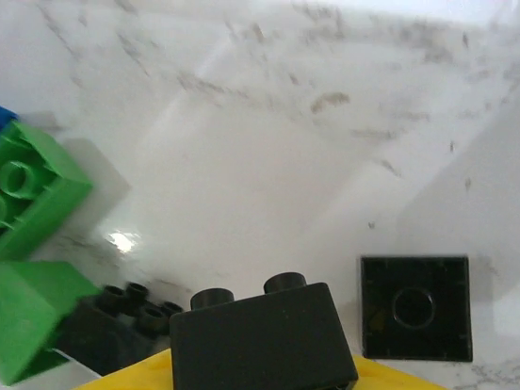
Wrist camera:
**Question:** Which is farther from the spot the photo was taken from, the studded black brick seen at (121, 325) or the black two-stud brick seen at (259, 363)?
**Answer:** the studded black brick

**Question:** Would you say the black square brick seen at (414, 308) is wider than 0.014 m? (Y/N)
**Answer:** Y

